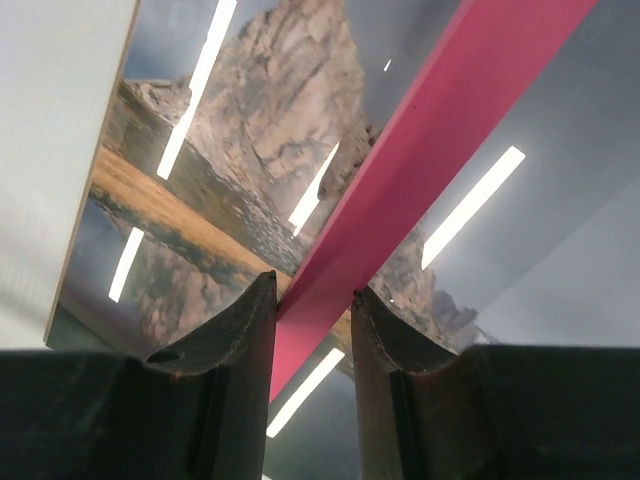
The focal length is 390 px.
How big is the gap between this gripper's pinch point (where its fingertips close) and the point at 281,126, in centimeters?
7.3

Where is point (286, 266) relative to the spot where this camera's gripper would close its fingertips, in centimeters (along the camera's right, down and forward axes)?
(-1.6, -0.4, 5.6)

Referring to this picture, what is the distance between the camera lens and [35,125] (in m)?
0.20

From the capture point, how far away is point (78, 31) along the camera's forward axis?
0.569ft

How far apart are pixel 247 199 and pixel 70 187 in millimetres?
105

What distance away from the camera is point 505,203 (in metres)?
0.17

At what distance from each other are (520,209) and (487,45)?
0.09 meters

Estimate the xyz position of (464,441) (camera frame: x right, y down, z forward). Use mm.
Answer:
(16, 23, 45)

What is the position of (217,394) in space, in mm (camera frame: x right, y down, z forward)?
(-17, 26, 65)

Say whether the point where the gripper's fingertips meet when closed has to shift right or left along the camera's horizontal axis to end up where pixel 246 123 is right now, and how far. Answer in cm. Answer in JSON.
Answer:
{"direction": "left", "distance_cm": 3.1}

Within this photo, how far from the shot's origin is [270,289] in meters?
0.13

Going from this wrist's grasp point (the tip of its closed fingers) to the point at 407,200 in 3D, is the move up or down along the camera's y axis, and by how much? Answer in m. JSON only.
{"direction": "up", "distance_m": 0.029}

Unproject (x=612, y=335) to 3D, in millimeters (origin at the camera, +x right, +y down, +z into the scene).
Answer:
(137, 45, 183)

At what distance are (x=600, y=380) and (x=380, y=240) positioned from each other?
92 mm

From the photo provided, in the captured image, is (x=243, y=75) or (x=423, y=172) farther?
(x=243, y=75)

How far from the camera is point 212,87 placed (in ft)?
0.56

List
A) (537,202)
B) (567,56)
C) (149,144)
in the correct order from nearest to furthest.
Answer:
(567,56) < (537,202) < (149,144)

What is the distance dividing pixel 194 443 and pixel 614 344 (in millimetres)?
203

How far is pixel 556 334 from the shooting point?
0.620ft

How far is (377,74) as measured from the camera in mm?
154

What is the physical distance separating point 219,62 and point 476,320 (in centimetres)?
17.0

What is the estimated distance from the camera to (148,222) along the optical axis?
0.693 feet

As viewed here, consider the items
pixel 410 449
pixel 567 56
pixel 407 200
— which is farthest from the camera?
pixel 567 56

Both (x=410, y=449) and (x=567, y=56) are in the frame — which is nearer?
(x=410, y=449)

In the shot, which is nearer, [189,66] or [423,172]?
[423,172]

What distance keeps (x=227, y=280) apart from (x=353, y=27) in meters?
0.14

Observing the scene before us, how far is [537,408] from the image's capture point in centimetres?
3.1
